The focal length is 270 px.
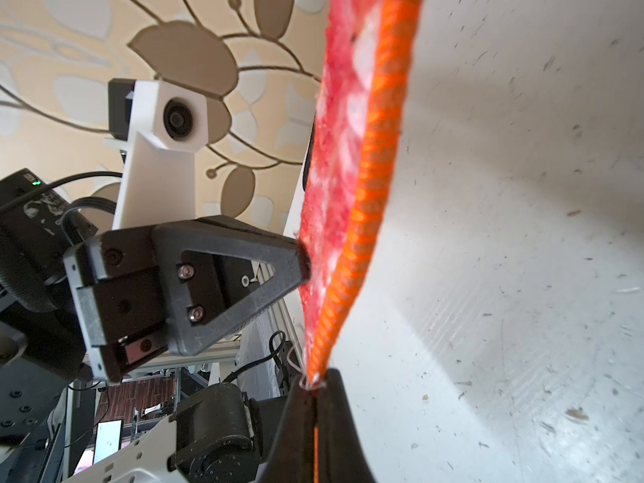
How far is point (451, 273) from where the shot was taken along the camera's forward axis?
0.628ft

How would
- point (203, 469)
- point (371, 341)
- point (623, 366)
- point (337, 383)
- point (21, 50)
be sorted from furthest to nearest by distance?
point (21, 50) → point (203, 469) → point (371, 341) → point (623, 366) → point (337, 383)

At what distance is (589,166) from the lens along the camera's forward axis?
13.3 cm

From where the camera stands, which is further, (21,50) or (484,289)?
(21,50)

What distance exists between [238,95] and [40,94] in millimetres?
258

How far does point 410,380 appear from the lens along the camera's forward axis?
0.713 ft

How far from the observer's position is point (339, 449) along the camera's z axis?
6.5cm

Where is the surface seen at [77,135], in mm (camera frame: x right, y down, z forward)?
(-357, -145, 377)

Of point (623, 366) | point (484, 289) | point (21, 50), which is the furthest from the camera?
point (21, 50)

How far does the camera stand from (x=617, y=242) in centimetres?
12.4

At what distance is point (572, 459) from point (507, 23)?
0.732 ft

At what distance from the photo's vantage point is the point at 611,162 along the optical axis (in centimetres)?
12.6

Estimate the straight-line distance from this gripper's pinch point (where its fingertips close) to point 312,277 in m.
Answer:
0.037

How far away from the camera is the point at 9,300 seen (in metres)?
0.164

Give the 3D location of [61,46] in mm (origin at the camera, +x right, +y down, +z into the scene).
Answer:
(-332, -231, 327)

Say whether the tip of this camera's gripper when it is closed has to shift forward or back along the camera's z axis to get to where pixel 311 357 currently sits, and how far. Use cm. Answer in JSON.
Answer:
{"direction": "back", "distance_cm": 1.8}

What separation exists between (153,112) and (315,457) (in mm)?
158

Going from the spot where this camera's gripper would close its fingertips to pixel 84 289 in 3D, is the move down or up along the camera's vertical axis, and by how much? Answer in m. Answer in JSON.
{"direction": "up", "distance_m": 0.027}

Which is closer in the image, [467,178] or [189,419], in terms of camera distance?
[467,178]

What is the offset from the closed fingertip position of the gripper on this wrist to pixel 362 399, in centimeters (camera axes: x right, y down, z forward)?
(4.2, 9.4, 17.1)

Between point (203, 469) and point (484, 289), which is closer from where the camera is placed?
point (484, 289)

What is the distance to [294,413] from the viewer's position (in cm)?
7.7

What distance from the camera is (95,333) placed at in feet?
0.428

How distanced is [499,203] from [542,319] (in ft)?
0.207

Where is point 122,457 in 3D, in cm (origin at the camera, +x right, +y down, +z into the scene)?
(-22.8, 22.8, 30.3)

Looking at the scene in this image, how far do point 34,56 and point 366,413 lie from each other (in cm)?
55.1

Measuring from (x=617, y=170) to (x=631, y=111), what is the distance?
2.4 cm
